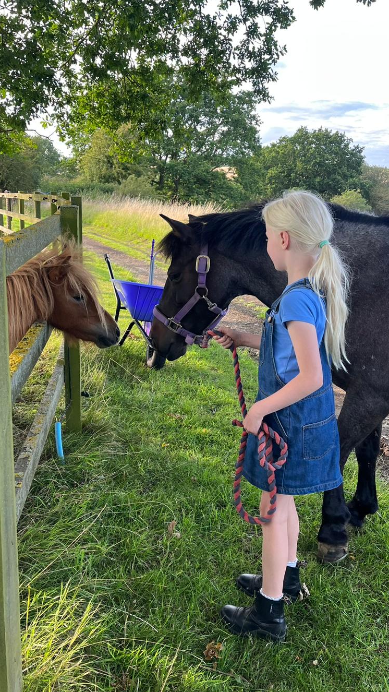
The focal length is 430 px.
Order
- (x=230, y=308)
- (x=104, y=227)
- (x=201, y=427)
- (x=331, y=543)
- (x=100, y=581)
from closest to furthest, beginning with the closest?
(x=100, y=581)
(x=331, y=543)
(x=201, y=427)
(x=230, y=308)
(x=104, y=227)

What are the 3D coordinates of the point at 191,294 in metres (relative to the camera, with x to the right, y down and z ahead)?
(-0.02, -0.38, 3.13)

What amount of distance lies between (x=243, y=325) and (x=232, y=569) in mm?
5672

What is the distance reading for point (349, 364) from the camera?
2.54m

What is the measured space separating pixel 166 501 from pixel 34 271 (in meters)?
1.71

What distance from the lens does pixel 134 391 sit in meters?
4.47

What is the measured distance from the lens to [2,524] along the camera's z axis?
3.53ft

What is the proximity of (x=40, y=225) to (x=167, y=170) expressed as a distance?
114 ft

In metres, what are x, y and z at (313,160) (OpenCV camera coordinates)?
(13.13, -20.53, 46.45)

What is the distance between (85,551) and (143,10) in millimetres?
6117

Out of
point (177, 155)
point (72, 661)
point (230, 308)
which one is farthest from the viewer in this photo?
point (177, 155)

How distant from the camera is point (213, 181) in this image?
34.8 meters

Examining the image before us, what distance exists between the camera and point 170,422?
3974mm

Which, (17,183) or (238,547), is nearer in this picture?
(238,547)

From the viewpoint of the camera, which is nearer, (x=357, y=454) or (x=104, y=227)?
(x=357, y=454)

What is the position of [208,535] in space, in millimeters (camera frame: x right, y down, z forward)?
(87, 1170, 2688)

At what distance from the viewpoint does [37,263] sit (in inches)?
104

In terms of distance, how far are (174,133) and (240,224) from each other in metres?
5.49

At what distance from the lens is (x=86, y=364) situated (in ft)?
14.7

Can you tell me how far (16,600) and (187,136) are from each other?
829 centimetres

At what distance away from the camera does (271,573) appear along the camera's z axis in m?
2.00

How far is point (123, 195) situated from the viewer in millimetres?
30016

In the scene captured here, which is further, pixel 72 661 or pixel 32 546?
pixel 32 546
